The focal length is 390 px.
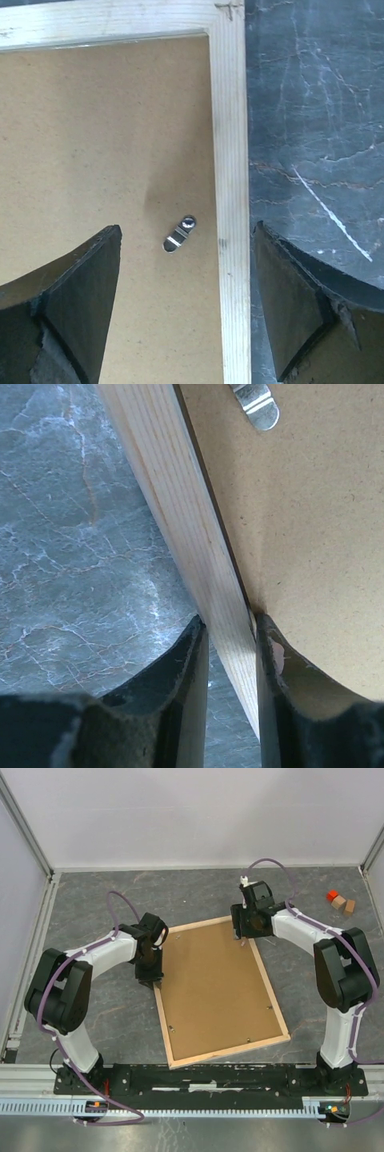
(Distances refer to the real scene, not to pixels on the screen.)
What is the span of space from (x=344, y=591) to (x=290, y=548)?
3.2 centimetres

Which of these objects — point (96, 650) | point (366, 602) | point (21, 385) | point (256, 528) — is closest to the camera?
point (21, 385)

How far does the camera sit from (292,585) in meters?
0.143

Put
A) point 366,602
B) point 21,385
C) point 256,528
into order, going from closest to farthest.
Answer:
1. point 21,385
2. point 256,528
3. point 366,602

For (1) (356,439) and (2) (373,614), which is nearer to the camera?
(1) (356,439)

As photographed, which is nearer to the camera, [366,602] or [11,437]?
[11,437]

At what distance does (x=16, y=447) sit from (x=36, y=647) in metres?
0.089

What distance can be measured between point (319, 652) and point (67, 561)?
110mm

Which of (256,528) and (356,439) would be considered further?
(256,528)

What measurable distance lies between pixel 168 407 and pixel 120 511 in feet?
0.125

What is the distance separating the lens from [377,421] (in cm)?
10.3

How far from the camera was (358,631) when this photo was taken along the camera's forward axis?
15.9 centimetres

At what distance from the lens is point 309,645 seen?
0.539 feet

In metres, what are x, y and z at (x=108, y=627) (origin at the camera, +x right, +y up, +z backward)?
(-0.034, -0.021, -0.163)

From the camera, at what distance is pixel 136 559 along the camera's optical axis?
140 mm

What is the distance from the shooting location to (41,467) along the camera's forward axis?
11.6 cm

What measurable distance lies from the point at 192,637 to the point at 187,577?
0.084 ft

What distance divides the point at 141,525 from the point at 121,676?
86 millimetres

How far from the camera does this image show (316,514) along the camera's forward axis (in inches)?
4.87

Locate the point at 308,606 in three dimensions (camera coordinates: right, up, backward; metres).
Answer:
(0.047, -0.012, -0.150)

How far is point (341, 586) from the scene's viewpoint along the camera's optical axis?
0.470ft

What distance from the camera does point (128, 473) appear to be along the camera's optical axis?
11.8cm

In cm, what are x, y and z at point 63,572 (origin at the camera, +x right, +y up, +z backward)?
(-4.5, 0.1, -14.3)
